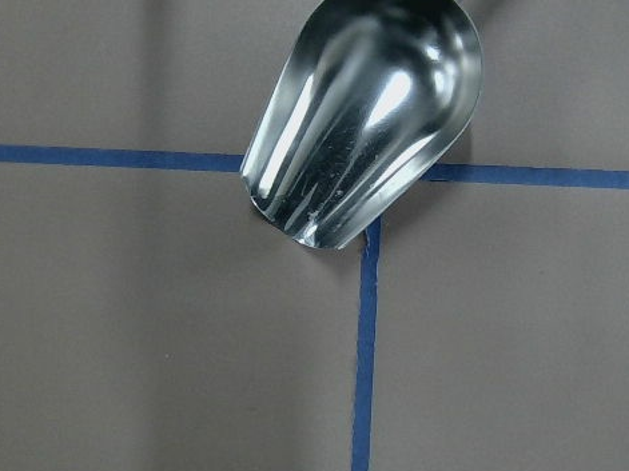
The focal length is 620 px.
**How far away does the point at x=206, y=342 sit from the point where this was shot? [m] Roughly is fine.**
Close to 0.36 m.

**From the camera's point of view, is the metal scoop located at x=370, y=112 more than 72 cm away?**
No.

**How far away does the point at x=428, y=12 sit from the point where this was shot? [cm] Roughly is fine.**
I'd estimate 31 cm.

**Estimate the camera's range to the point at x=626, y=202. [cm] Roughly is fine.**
Maybe 33 cm.

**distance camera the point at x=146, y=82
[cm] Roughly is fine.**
37 cm, roughly.

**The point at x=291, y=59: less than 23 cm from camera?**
No.

